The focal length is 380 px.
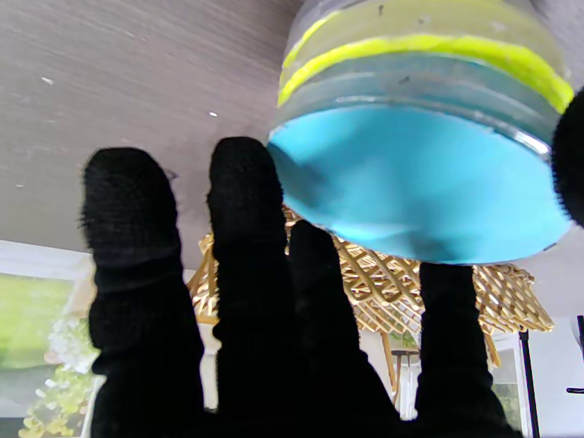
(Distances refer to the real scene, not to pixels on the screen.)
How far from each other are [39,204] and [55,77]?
0.21 metres

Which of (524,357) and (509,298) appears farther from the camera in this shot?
(524,357)

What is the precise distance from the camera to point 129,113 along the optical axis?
0.19 meters

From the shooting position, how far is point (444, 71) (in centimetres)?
7.7

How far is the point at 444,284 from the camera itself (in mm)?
139

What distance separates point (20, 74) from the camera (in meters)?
0.17

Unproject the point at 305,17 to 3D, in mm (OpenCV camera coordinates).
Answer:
(4, -59, 108)

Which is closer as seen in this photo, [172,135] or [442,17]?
[442,17]

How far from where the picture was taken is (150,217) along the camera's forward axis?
84 millimetres

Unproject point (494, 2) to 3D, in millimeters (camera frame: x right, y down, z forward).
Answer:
(49, -53, 86)

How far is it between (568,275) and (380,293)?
0.35 metres

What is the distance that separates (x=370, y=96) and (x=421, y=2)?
0.097 feet

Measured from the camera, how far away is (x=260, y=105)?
0.557ft

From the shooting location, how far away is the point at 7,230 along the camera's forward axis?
0.42m

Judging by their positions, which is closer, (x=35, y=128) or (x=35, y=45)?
(x=35, y=45)

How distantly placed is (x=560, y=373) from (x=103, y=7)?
2008 mm

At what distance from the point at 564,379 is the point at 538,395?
237 millimetres

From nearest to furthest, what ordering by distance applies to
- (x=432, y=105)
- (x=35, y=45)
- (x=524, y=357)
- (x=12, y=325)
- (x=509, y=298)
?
1. (x=432, y=105)
2. (x=35, y=45)
3. (x=509, y=298)
4. (x=12, y=325)
5. (x=524, y=357)

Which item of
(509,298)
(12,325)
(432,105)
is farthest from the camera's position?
(12,325)

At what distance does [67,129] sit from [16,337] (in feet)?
1.26

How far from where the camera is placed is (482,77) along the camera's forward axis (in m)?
0.08

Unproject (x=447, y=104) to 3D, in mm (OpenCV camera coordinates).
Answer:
(32, -24, 74)

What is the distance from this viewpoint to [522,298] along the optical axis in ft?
0.89
